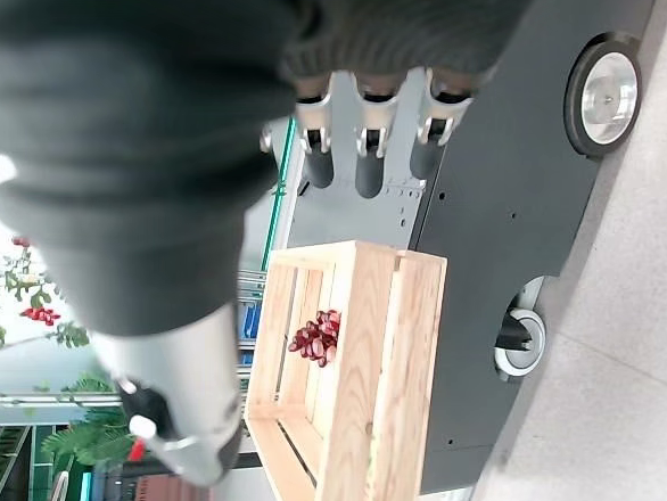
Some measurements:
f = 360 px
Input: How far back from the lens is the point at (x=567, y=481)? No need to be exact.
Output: 64 cm.
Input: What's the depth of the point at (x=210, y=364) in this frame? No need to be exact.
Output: 7 cm.
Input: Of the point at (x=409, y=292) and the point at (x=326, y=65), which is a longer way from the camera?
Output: The point at (x=409, y=292).
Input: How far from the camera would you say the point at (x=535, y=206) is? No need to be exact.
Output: 65 cm.
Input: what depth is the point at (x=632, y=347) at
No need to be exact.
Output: 60 cm.
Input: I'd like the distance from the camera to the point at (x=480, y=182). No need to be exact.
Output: 58 cm.
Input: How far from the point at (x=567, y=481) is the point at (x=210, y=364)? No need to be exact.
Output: 82 cm.
